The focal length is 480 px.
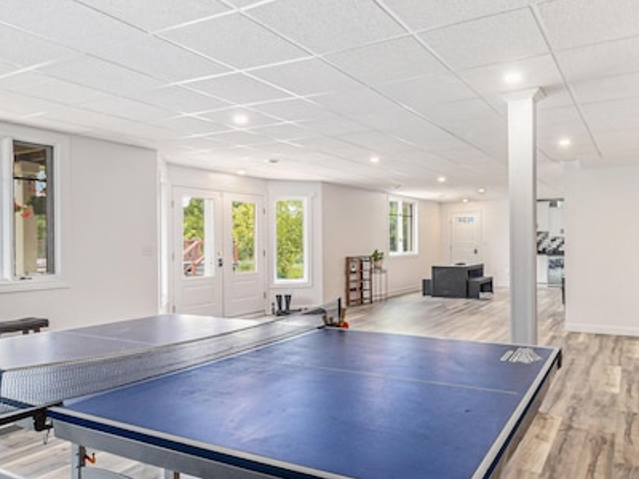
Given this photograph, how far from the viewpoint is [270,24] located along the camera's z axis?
2.80m

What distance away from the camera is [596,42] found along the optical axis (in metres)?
2.71

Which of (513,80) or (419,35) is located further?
(513,80)

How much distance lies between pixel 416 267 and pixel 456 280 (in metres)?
2.39

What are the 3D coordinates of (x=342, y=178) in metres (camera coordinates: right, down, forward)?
(0.47, -1.12, 8.97)

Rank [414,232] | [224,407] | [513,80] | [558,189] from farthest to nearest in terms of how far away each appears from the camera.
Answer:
[414,232]
[558,189]
[513,80]
[224,407]

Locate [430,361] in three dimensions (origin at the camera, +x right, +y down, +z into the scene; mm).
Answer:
(484, 530, 2017)

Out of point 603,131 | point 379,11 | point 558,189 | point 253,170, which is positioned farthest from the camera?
point 558,189

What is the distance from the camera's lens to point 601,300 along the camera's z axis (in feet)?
21.4

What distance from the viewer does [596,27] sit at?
2528 millimetres

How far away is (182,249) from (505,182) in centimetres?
617

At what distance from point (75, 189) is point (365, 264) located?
246 inches

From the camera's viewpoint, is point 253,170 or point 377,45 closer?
point 377,45

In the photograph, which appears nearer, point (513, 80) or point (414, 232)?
point (513, 80)

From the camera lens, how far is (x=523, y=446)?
2.94 metres

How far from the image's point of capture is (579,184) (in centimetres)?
677

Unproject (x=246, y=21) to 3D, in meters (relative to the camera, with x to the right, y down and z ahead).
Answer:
(-0.38, -1.19, 2.78)

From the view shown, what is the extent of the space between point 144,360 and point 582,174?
6.68 metres

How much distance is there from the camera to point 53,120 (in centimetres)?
524

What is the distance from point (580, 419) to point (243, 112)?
388 cm

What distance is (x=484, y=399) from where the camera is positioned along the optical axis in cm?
146

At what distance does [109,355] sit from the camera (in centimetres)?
226

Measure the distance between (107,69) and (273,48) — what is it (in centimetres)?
130
